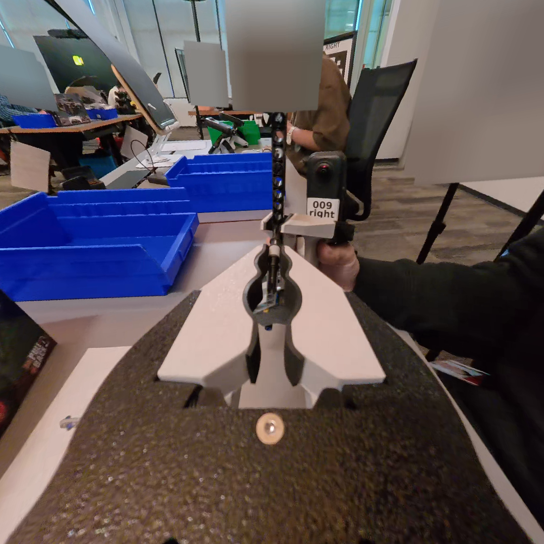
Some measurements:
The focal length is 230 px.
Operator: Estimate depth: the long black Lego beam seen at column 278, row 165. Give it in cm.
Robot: 13.4cm
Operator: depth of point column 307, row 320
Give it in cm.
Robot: 8.3cm
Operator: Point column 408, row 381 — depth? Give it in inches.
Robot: 2.5in
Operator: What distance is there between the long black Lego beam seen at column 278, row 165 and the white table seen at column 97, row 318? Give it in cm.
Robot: 34.5cm
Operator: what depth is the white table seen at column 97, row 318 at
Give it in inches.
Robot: 12.9in
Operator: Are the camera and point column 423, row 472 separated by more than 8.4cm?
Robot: Nope
